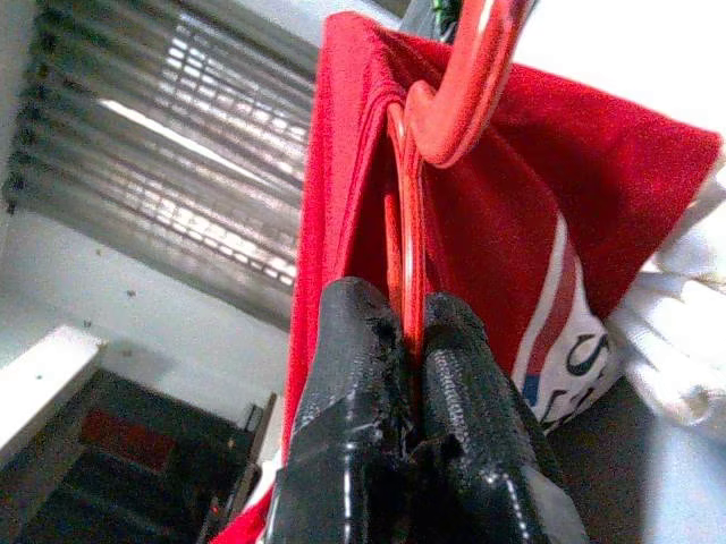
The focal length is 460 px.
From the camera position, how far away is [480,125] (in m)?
0.060

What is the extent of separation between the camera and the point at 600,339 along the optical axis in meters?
0.201

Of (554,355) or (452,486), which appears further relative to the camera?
(554,355)

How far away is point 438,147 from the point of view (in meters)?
0.065

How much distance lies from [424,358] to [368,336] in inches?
0.41

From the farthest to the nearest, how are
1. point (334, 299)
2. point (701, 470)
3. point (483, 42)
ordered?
1. point (701, 470)
2. point (334, 299)
3. point (483, 42)

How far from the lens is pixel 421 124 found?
71 millimetres

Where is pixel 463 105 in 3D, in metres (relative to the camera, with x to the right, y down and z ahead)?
(0.013, -0.021, 0.059)

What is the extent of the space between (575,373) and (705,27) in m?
0.234

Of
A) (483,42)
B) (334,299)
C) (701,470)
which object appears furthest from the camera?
(701,470)

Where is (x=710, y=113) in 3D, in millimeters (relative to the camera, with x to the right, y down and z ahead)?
(169, -75, 219)

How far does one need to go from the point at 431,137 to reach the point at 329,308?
3.3cm

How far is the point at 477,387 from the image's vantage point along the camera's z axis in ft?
0.210

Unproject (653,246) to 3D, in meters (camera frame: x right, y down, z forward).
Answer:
(0.127, -0.009, 0.196)

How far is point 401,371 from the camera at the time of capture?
6.5cm

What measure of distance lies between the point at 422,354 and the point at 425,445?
0.62 inches

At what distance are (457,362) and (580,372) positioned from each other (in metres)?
0.164

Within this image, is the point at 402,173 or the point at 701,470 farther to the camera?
the point at 701,470

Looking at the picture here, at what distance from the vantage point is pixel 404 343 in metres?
0.072

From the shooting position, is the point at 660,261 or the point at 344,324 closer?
the point at 344,324

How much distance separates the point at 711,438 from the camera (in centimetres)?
16.0

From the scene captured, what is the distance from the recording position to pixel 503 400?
0.207 feet

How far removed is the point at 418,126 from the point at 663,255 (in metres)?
0.177
